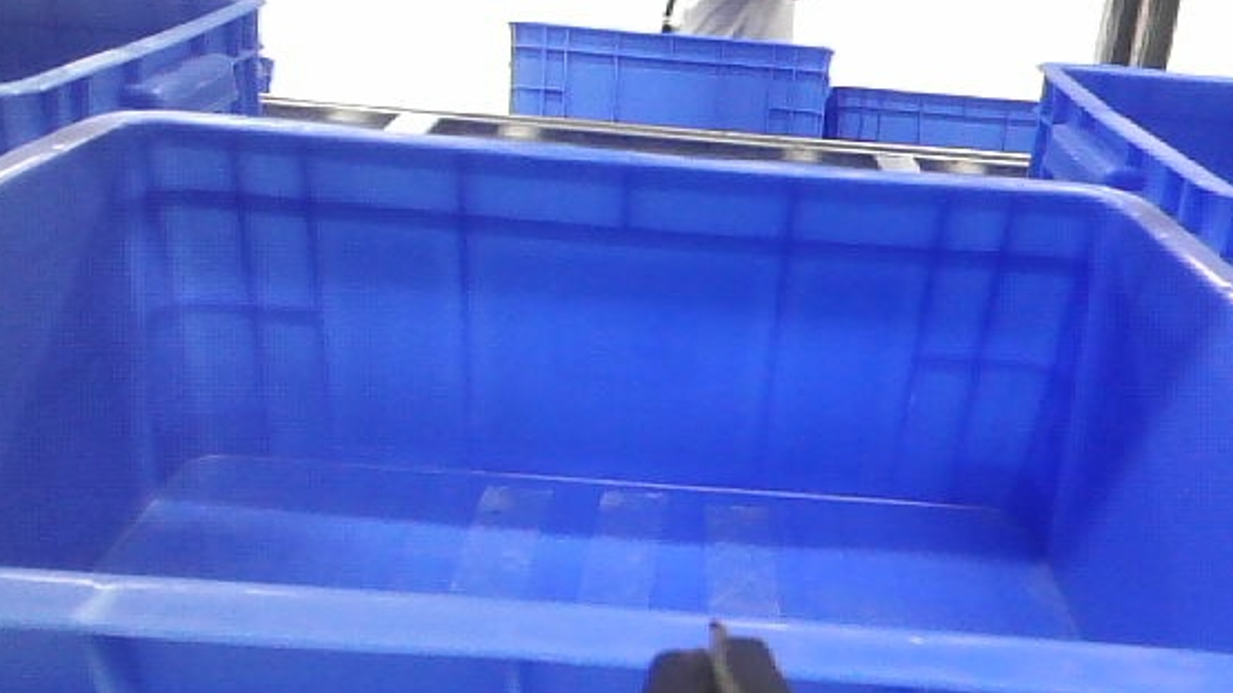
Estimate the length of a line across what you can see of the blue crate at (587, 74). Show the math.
Physical size: about 33.1 cm
Edges: (511, 67), (827, 92)
Size in the image = sqrt((827 - 511)^2 + (92 - 67)^2) = 317 px
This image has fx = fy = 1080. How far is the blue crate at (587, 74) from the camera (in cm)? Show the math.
Distance = focal length * physical size / size in the image = 1080 * 33.1 / 317 = 112.8 cm
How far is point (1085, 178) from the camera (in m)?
0.570
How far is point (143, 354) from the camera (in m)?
0.445
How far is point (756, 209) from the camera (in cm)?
43.4
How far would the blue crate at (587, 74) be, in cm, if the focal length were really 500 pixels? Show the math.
Distance = focal length * physical size / size in the image = 500 * 33.1 / 317 = 52.2 cm
